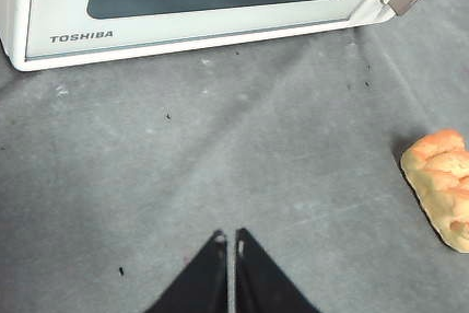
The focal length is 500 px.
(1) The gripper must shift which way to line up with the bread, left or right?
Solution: Right
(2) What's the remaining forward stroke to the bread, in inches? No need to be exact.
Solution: 10 inches
